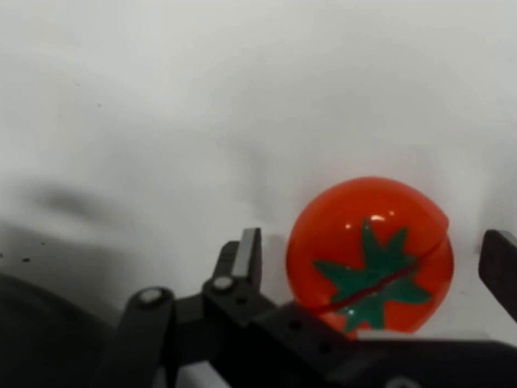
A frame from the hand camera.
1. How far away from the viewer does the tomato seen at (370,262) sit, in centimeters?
approximately 14.0 cm
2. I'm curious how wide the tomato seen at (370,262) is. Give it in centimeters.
approximately 6.0 cm
